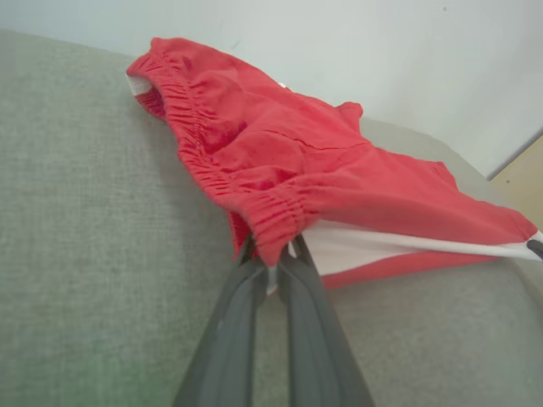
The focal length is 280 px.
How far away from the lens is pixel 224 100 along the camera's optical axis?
0.18m

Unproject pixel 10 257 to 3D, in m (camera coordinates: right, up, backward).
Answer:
(-0.097, -0.020, -0.099)

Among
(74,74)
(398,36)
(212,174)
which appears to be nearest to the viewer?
(212,174)

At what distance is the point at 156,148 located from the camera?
0.564 ft

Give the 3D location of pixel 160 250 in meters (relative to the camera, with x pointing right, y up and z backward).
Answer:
(-0.051, -0.022, -0.126)

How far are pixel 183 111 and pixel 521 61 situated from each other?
3.154 ft

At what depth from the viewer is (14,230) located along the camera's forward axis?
10.6cm

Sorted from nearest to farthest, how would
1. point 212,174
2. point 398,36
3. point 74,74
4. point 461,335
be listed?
point 212,174 → point 461,335 → point 74,74 → point 398,36

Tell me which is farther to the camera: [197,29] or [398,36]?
[398,36]

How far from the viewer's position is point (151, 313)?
0.11 m

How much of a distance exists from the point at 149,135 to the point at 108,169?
0.04 meters

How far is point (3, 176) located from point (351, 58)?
1.922 feet

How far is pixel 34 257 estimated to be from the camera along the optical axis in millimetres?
102

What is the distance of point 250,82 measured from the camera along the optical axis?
208 mm

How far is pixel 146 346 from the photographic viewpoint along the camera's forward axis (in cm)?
9.9

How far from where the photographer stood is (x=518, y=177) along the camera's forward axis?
0.99 m

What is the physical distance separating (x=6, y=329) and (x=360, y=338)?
0.479ft

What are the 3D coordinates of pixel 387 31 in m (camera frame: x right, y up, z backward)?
(0.225, 0.332, -0.541)

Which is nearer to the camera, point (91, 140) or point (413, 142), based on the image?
point (91, 140)

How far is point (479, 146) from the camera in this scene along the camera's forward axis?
943 millimetres

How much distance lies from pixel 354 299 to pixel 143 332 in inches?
4.32

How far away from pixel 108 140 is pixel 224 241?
0.298 ft

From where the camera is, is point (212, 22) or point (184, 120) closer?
point (184, 120)
